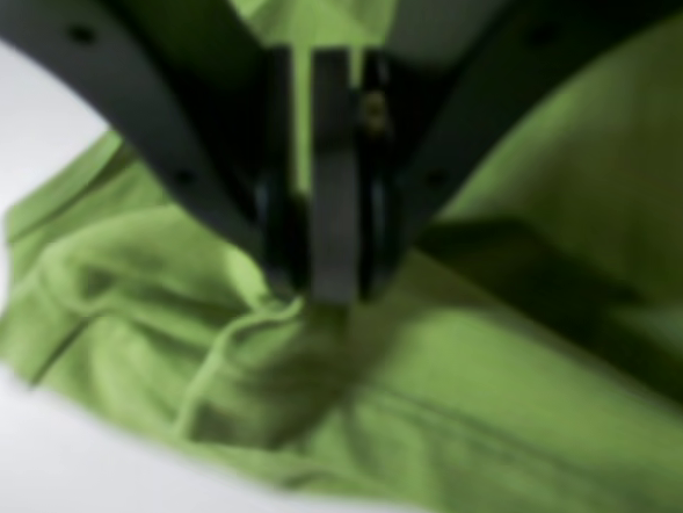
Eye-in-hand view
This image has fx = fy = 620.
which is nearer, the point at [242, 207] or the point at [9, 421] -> point at [242, 207]
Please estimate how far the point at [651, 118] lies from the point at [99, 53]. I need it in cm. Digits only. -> 14.0
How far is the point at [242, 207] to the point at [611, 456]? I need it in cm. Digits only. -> 10.4
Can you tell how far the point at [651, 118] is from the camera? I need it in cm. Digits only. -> 15.6
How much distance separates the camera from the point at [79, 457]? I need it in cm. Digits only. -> 16.7
